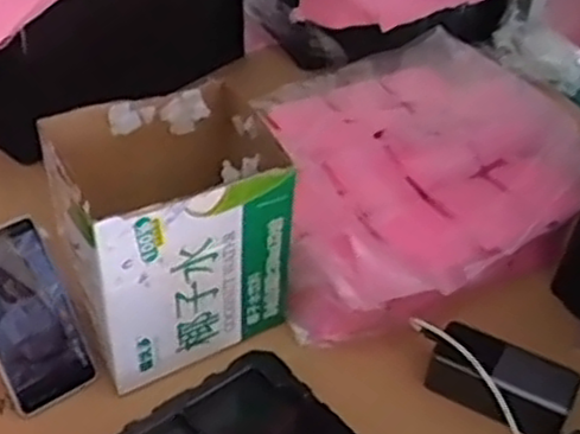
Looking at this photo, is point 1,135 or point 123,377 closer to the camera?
point 123,377

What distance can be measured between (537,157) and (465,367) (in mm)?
311

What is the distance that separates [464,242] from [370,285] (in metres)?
0.143

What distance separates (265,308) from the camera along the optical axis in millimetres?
826

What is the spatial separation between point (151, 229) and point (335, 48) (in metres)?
0.647

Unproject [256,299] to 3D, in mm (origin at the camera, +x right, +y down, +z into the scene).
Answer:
(-32, 79, 809)

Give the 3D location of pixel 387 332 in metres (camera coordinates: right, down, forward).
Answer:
(0.096, 0.114, 0.821)

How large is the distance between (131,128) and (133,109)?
18mm

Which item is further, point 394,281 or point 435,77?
point 435,77

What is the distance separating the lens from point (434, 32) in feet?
3.638

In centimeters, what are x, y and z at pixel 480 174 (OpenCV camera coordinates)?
(20.9, -4.6, 91.8)

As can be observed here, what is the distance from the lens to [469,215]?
2.919 feet

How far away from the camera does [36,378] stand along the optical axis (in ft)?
2.476

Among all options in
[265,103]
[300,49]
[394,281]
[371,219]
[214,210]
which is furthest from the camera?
[300,49]

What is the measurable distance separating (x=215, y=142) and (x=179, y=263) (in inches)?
6.42

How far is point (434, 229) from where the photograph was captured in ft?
2.864

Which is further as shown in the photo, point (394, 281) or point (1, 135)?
point (1, 135)

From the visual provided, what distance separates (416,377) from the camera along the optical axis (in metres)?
0.801

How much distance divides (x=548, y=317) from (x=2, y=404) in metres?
0.541

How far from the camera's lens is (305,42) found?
1261 mm

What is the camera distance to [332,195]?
895 millimetres

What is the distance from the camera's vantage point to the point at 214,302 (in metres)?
0.778

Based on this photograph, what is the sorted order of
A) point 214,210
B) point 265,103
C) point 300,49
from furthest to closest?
point 300,49, point 265,103, point 214,210
